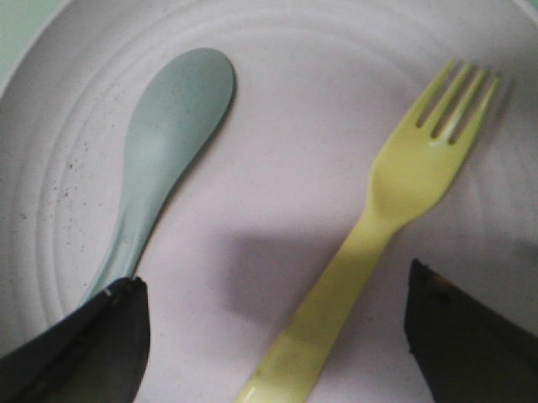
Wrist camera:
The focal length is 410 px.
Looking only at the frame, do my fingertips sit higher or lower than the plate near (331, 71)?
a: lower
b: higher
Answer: a
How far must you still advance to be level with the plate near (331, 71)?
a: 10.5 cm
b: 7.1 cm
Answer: b
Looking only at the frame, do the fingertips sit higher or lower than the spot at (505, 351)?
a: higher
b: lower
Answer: a
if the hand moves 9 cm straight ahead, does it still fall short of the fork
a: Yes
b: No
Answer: b
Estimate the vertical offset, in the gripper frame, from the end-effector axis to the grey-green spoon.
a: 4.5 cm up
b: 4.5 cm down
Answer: a
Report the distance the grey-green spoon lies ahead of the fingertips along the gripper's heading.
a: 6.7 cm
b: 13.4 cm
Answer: a
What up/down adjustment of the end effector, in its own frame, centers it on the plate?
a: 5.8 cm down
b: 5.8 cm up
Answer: b
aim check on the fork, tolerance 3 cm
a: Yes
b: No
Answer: b
